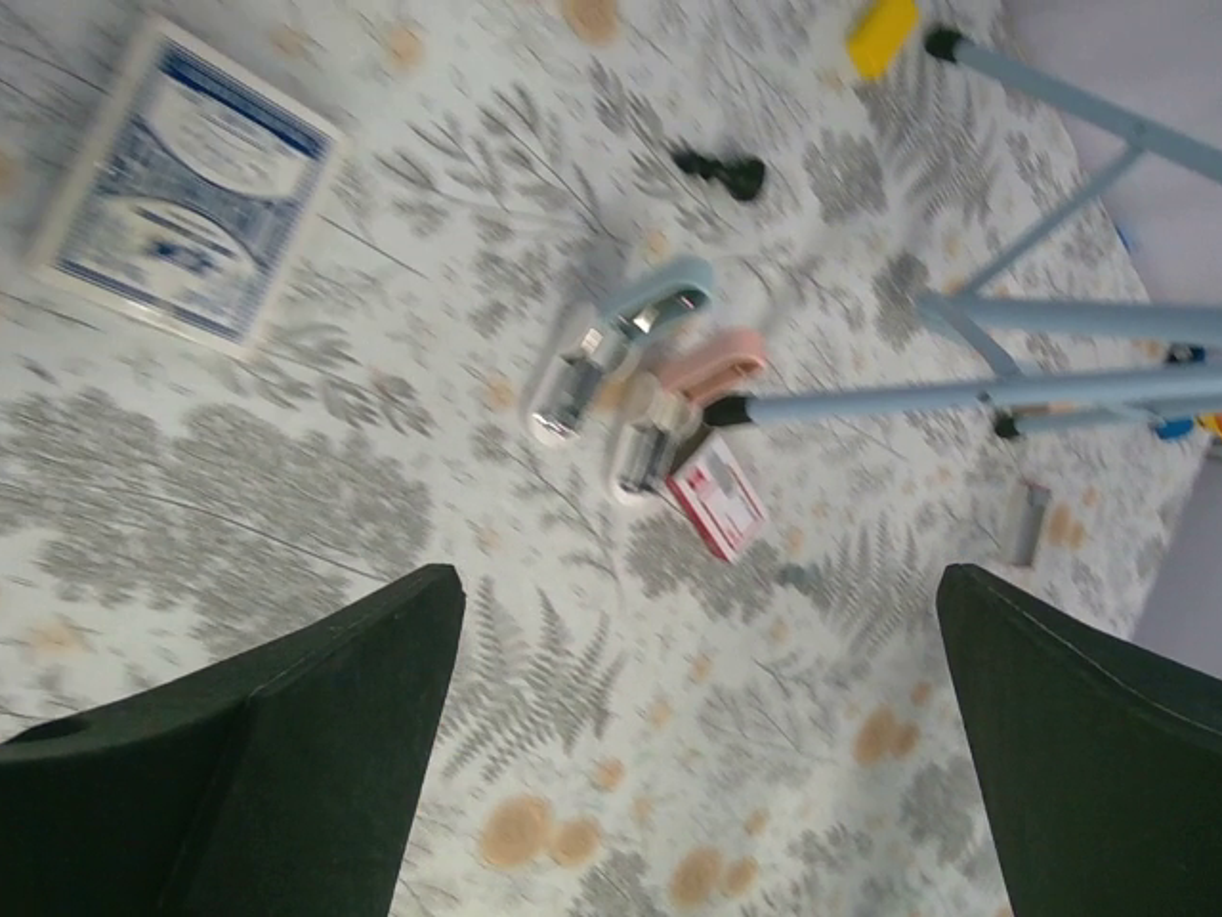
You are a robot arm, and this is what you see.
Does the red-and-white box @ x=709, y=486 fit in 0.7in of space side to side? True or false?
False.

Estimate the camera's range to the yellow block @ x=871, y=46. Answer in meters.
0.462m.

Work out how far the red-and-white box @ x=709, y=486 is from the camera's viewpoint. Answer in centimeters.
43.6cm.

